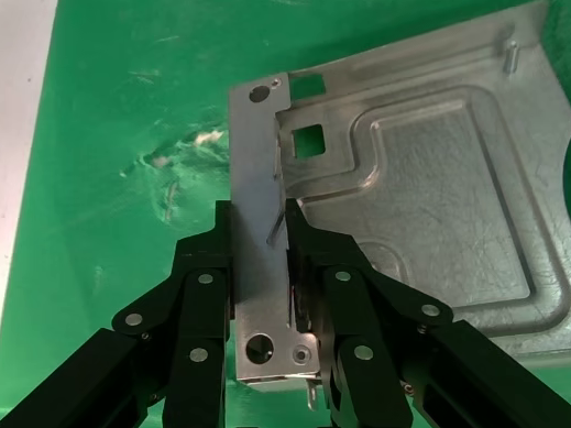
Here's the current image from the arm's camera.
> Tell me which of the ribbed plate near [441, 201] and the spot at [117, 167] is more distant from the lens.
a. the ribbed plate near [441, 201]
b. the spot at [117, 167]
b. the spot at [117, 167]
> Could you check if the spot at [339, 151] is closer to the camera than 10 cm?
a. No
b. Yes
a. No
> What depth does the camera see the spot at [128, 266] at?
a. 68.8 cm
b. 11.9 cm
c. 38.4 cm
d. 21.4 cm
d. 21.4 cm
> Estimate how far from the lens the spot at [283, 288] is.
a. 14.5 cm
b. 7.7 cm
a. 14.5 cm
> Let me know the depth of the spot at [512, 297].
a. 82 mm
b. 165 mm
b. 165 mm
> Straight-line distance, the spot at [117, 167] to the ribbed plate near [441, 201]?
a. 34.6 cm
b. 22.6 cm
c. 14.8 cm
c. 14.8 cm
